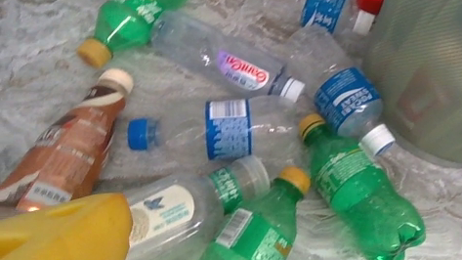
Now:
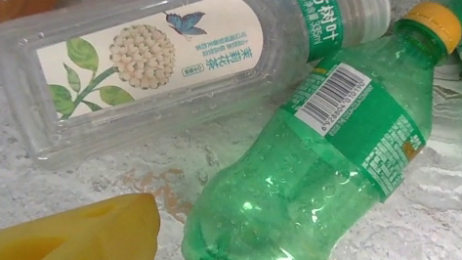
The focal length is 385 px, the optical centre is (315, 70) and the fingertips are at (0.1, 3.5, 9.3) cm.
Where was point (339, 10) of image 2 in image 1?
[236, 181]
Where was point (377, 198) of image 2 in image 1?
out of view
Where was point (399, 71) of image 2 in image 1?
[274, 207]
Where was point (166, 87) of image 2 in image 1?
[145, 238]
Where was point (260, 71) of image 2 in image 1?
[194, 221]
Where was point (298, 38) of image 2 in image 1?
[213, 200]
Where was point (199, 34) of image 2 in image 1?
[161, 208]
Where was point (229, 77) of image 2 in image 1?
[178, 227]
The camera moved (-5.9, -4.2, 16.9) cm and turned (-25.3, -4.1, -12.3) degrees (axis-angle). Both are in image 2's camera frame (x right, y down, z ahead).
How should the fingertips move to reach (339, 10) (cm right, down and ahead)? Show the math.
Match in image 1: (236, 181)
Lens distortion: small
Without the rotation = (236, 181) rotated by (25.3, 4.1, 12.3) degrees = (263, -7)
Disparity in x = 263 - 339 = -76 px
Pixels from centre = 263 - 315 = -52 px
Depth = (focal length · move right - pixels from centre · move ahead) / disparity = (385 · (-5.9) - (-52) · 16.9) / (-76) = (-2271.5 - (-878.8)) / (-76) = -1392.7 / (-76) = 18.3 cm
Right of the camera = (x - centre x) · depth / focal length = (339 - 315) · 18.3 / 385 = 1.1 cm
Down from the camera = (y - centre y) · depth / focal length = (10 - 70) · 18.3 / 385 = -2.9 cm
From the fingertips = (right, down, depth) - fingertips = (1.1, -2.9, 18.3) - (0.1, 3.5, 9.3) = (1.0, -6.4, 9.0) cm
Would closing now pinch that exact spot? no
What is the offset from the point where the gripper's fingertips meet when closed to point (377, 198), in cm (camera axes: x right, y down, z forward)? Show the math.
Match in image 1: out of view, so can't triangulate
Depth ≈ 16.0 cm
Right of the camera = (x - centre x) · depth / focal length = (377 - 315) · 16.0 / 385 = 2.6 cm
Down from the camera = (y - centre y) · depth / focal length = (198 - 70) · 16.0 / 385 = 5.3 cm
From the fingertips = (right, down, depth) - fingertips = (2.6, 5.3, 16.0) - (0.1, 3.5, 9.3) = (2.5, 1.8, 6.7) cm
Would closing now pinch that exact spot? no
